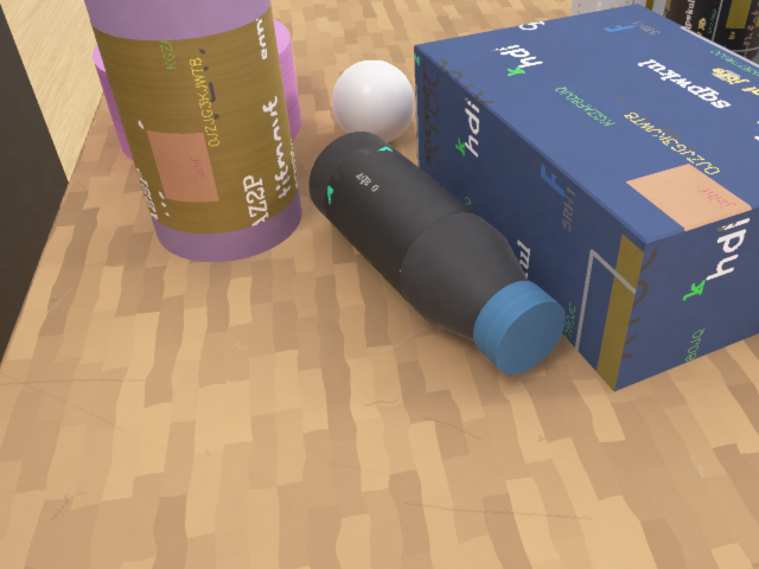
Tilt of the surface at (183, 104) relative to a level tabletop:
90°
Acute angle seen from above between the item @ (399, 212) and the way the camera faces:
27°
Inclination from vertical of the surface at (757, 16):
0°
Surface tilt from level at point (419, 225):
28°
